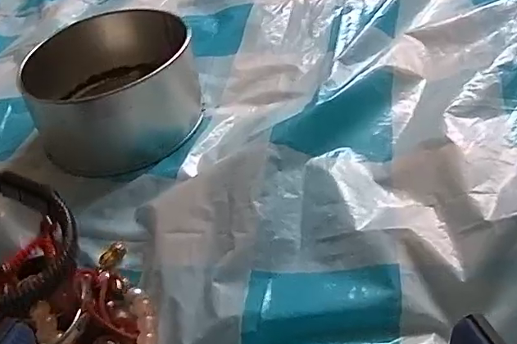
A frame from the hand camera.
Measured across, the metal tin comes to 9 centimeters.
